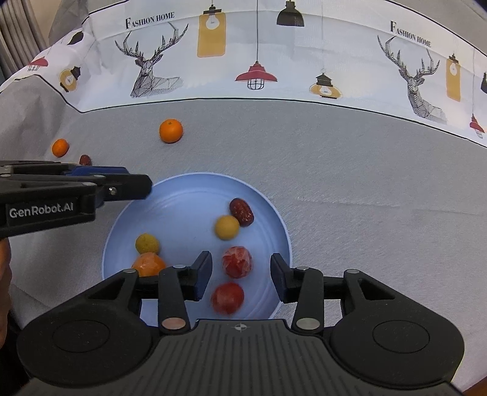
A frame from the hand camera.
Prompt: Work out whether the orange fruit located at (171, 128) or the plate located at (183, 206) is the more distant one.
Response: The orange fruit is deeper.

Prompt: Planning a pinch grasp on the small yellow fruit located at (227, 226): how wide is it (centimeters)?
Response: 2.5 cm, roughly.

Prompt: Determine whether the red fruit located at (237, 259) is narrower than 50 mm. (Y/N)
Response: Y

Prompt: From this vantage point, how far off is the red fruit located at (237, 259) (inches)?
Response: 8.1 in.

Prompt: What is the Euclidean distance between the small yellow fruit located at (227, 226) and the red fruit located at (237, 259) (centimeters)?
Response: The distance is about 4.0 cm.

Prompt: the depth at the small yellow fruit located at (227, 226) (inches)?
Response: Close to 9.1 in.

